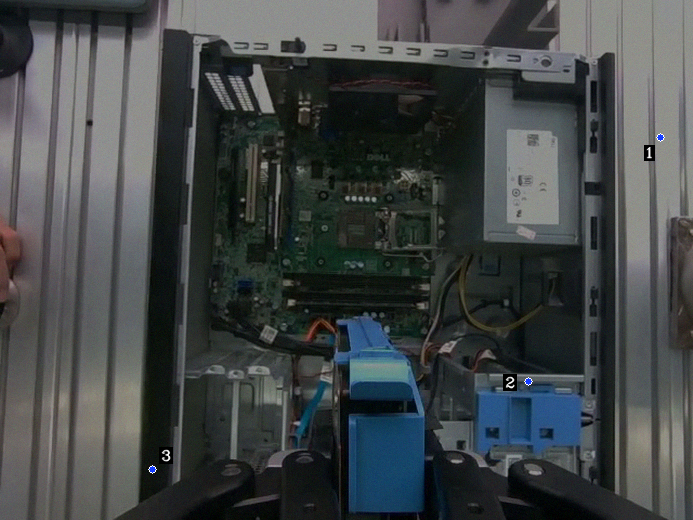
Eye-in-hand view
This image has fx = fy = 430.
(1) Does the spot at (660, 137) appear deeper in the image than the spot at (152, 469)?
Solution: yep
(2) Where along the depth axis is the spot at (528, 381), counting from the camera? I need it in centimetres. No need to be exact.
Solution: about 33 centimeters
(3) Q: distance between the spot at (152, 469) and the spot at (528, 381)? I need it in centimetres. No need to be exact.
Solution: about 29 centimeters
